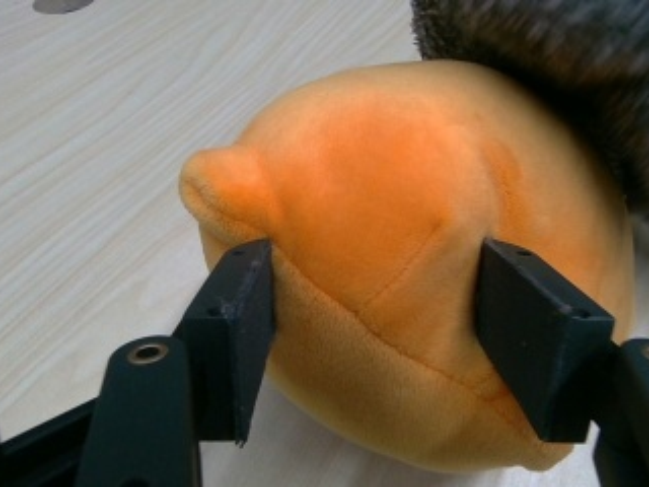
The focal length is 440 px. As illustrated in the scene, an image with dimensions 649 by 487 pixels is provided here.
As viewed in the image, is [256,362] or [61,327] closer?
[256,362]

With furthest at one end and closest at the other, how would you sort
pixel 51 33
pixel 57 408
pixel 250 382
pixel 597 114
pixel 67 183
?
pixel 51 33
pixel 67 183
pixel 57 408
pixel 597 114
pixel 250 382

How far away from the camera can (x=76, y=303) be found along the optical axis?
0.639ft

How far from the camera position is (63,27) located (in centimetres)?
34.4

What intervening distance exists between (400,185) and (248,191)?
0.101 ft

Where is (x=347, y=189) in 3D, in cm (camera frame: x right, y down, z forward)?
(0.5, -1.1, 8.9)

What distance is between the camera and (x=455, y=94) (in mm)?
95

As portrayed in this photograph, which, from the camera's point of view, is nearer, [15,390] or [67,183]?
[15,390]

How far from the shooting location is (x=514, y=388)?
0.258 ft

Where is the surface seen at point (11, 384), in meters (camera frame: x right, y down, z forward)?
(-0.122, 0.055, 0.173)

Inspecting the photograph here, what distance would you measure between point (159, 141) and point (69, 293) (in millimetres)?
103

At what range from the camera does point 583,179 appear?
9.7 centimetres

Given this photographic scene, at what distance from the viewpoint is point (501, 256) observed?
0.083 metres

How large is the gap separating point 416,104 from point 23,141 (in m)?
0.263

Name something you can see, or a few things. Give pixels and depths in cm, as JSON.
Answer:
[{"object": "orange plush toy", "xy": [394, 274], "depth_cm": 8.8}]

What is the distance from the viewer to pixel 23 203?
232 millimetres

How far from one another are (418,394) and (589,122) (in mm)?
76

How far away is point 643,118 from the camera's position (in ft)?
0.332
